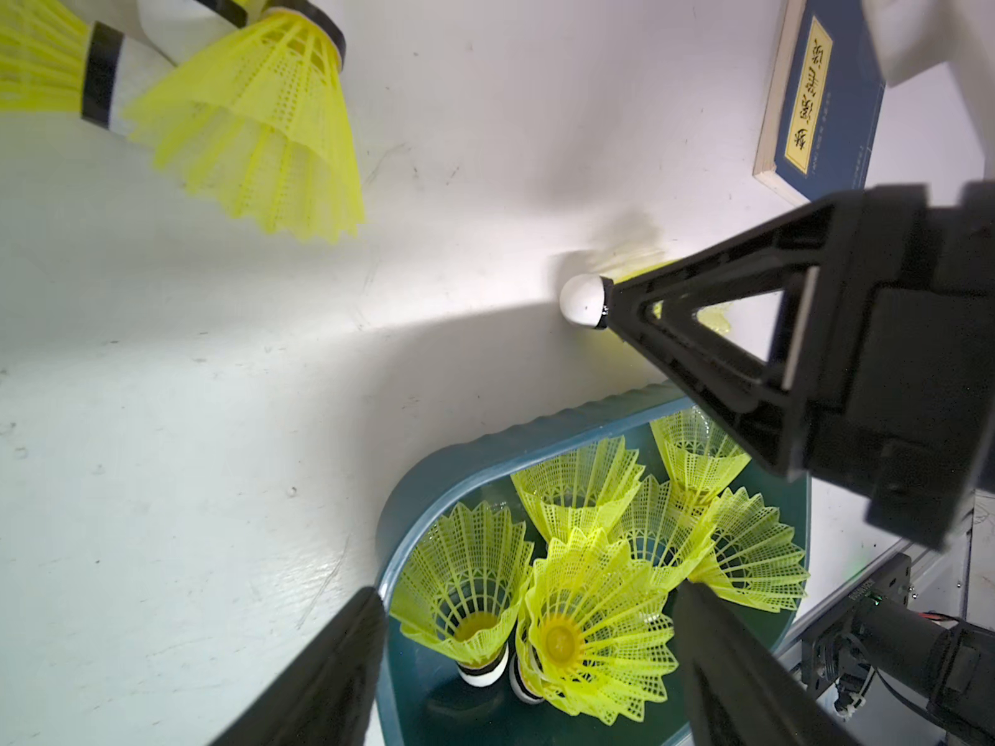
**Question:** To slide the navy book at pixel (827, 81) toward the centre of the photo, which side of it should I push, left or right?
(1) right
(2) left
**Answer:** (1)

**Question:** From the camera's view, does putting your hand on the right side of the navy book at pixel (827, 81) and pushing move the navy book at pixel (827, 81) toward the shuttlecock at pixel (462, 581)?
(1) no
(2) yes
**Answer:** (2)

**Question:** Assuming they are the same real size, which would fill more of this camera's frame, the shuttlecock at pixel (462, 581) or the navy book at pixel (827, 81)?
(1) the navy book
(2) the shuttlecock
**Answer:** (2)

